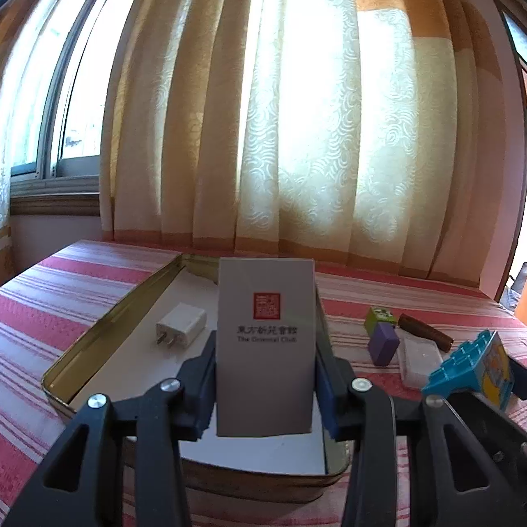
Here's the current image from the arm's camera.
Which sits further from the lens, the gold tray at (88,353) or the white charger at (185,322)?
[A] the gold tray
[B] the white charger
B

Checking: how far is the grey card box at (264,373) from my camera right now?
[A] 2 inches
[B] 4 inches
B

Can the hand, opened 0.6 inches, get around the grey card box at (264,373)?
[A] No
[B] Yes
A

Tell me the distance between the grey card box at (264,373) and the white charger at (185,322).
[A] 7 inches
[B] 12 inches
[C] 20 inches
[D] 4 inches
A

